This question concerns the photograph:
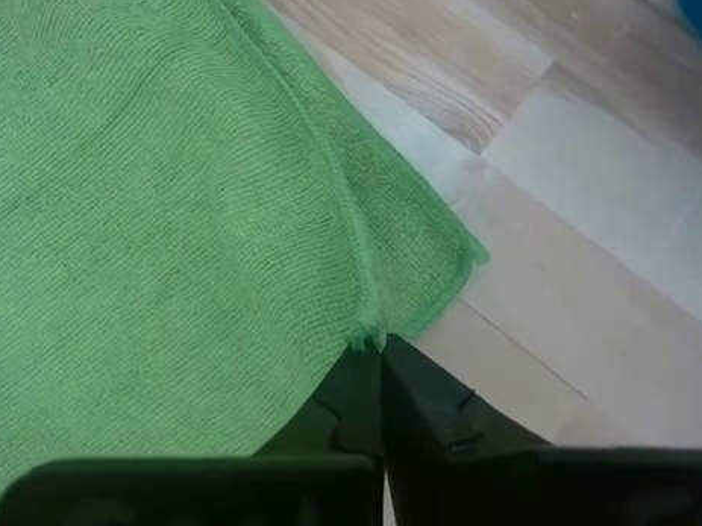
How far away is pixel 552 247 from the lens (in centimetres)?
17.3

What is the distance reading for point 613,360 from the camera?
0.170 meters

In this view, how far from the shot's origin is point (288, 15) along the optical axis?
183 millimetres

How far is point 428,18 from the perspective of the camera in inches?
7.09

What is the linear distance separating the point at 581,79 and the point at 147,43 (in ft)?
0.519

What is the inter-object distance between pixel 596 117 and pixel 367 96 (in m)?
0.080

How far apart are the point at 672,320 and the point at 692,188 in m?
0.045

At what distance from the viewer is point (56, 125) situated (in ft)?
0.596

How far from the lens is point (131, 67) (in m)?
0.181

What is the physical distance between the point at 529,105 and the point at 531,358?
88 millimetres

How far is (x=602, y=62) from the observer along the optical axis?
17.6 centimetres

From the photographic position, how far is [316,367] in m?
0.174

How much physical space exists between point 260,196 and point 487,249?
83 millimetres

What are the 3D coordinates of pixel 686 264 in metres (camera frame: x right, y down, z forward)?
(0.112, 0.001, 0.171)

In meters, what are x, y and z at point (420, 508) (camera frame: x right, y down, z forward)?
(0.010, 0.036, 0.071)

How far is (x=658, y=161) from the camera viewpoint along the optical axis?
0.173 m

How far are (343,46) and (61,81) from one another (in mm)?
109

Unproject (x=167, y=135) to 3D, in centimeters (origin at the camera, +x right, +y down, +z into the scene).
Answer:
(-6.9, -4.8, 18.1)
